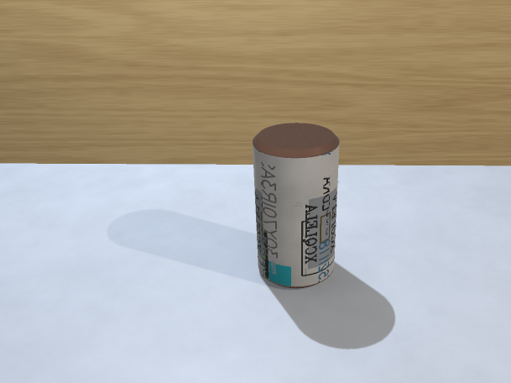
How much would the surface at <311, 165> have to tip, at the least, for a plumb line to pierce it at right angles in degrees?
90 degrees
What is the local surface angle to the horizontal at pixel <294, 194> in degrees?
90 degrees
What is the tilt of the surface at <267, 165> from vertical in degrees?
0 degrees
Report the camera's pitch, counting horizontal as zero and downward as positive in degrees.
26 degrees
